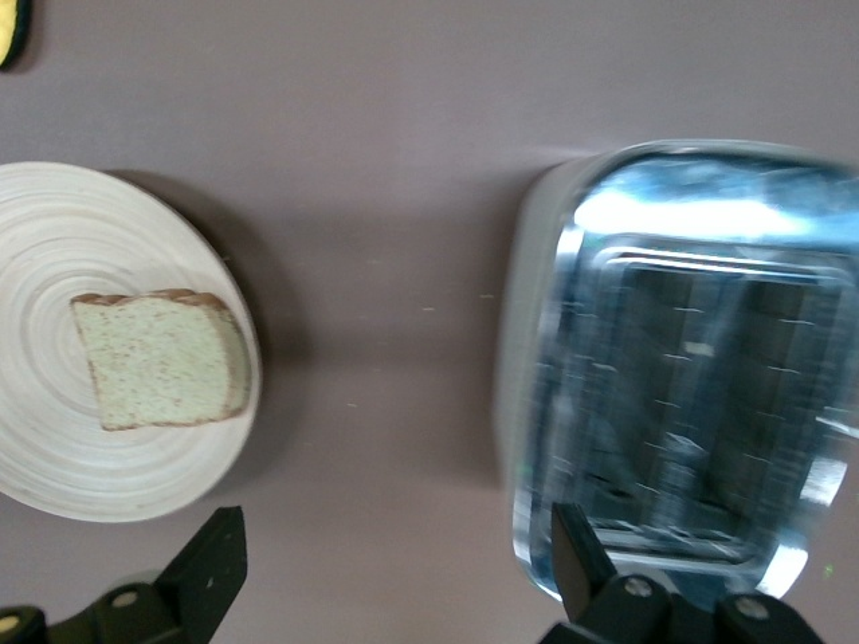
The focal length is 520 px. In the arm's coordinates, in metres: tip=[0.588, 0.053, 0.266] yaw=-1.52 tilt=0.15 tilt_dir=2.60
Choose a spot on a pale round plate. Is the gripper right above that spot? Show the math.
Pale round plate: at (82, 231)
Where the gripper would land: (443, 317)
Offset right in the image ≈ -0.283 m
Offset up in the image ≈ 0.074 m
Image right, in the arm's axes = (cos(yaw), sin(yaw)) = (cos(-1.52), sin(-1.52)) = (0.051, -0.999)
Image up, in the arm's axes = (-sin(yaw), cos(yaw)) = (0.999, 0.051)
Move = offset right × image right + offset up × image up = -0.283 × (0.051, -0.999) + 0.074 × (0.999, 0.051) = (0.059, 0.286) m
New position = tip + move = (0.588, 0.053) + (0.059, 0.286) = (0.647, 0.339) m
Distance to move = √(0.059² + 0.286²) = 0.292 m
Lined up (within 0.02 m)? 0.292 ≥ 0.02, so no
